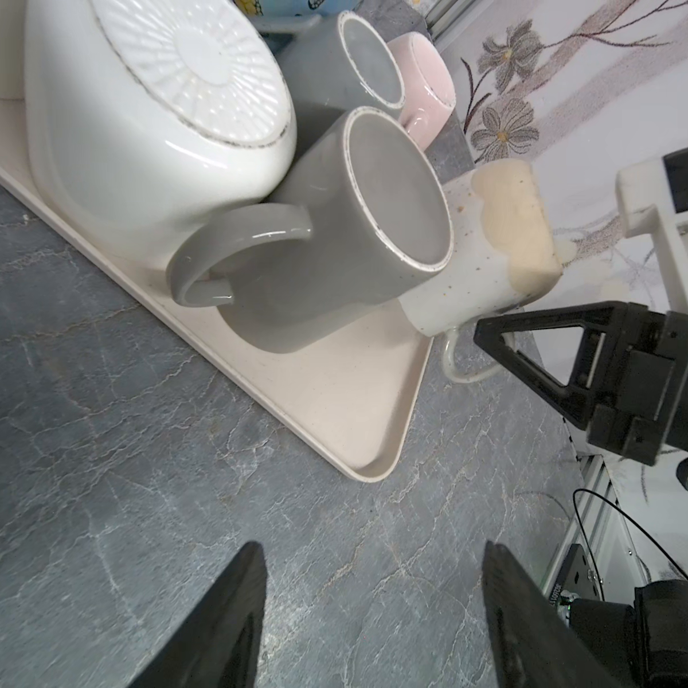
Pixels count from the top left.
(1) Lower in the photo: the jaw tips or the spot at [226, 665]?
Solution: The spot at [226, 665]
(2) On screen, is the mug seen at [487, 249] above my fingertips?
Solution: Yes
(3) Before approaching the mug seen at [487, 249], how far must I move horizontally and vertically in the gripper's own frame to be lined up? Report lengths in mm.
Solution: Right 66 mm; up 32 mm
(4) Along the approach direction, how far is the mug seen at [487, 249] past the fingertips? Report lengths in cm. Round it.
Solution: 16 cm
